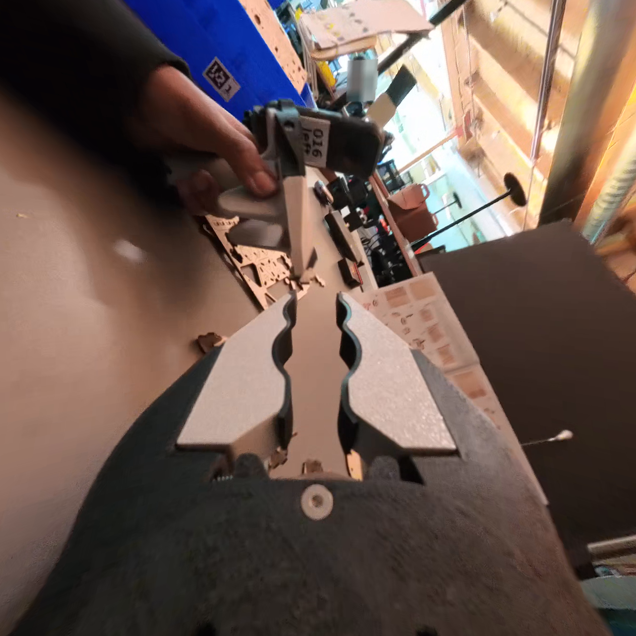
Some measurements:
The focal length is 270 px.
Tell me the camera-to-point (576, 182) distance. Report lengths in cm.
Approximately 335.2 cm
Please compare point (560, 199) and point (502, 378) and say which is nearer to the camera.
Point (502, 378)
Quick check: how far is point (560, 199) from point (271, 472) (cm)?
Approximately 505.0 cm
